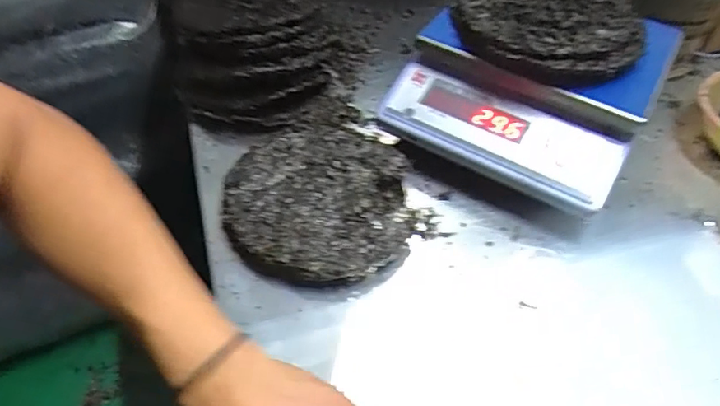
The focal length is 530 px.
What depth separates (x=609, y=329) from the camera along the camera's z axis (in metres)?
0.515

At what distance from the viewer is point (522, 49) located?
1.933ft

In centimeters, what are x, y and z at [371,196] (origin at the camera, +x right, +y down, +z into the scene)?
(1.3, -0.7, 58.6)

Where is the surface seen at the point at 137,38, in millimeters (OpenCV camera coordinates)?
(-357, -263, 859)

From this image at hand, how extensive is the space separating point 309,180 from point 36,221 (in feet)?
1.012

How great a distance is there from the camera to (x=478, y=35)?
60.9cm

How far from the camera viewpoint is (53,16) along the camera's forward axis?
32.35 inches

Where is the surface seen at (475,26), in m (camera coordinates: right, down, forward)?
(0.134, -0.205, 0.618)

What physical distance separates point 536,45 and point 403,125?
0.172 meters

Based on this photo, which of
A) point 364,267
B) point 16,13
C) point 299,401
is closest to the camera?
point 299,401

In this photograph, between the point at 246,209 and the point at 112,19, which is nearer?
the point at 246,209

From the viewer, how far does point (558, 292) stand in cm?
53.6

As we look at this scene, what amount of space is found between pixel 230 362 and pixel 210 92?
45.0cm

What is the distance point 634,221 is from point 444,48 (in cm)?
29.7

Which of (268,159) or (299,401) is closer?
(299,401)

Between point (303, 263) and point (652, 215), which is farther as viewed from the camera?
point (652, 215)

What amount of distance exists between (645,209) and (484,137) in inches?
8.12

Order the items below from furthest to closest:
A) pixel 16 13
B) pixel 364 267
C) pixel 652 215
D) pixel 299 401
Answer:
pixel 16 13 > pixel 652 215 > pixel 364 267 > pixel 299 401

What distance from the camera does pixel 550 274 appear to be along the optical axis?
0.549 m

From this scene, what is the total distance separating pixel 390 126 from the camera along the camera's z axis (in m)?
0.640

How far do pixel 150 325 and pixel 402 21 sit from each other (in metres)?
0.675

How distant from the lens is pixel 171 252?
1.195 ft

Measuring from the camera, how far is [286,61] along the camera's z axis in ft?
2.259
